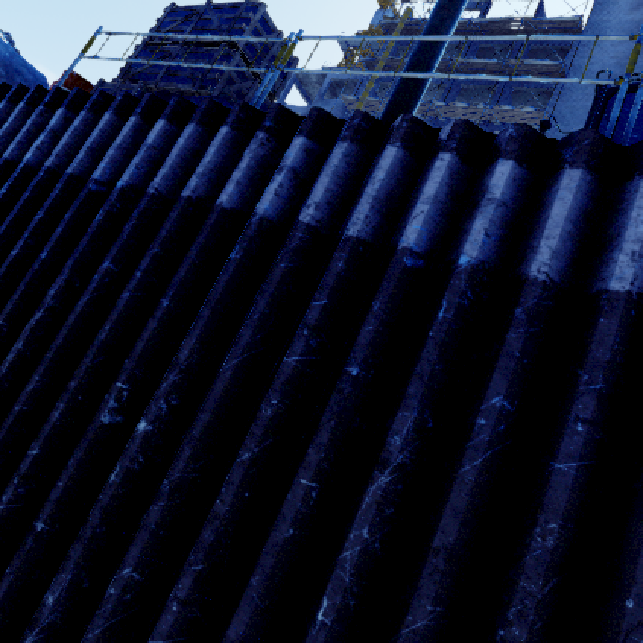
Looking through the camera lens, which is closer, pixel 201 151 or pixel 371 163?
pixel 371 163

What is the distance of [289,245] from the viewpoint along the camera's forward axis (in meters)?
4.14

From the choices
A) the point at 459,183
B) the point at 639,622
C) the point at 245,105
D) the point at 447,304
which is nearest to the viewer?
the point at 639,622

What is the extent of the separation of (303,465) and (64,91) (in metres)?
6.54

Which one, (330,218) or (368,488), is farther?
(330,218)

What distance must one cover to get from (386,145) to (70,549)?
4035 millimetres

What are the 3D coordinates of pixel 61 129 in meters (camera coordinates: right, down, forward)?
(-3.35, -2.52, 6.71)

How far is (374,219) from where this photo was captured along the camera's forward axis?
155 inches

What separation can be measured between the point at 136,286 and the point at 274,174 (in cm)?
168

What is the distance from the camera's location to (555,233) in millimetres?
3140

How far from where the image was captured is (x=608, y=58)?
30183mm

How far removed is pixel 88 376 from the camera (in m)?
4.65

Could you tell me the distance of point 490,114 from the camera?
31.7 metres

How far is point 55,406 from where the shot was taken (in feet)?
15.2

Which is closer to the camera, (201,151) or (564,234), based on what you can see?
(564,234)

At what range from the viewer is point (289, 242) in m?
4.16

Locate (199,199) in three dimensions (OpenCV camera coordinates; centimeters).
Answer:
(-119, -122, 499)

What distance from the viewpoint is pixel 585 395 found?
2.71 metres

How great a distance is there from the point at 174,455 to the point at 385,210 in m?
2.58

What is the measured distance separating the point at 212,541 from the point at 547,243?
10.00 ft

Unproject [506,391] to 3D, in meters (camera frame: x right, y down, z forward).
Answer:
(1.16, 0.43, 2.93)

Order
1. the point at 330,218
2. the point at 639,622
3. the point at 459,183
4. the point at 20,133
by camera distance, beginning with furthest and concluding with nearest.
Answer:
the point at 20,133
the point at 330,218
the point at 459,183
the point at 639,622

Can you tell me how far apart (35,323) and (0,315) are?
0.59m
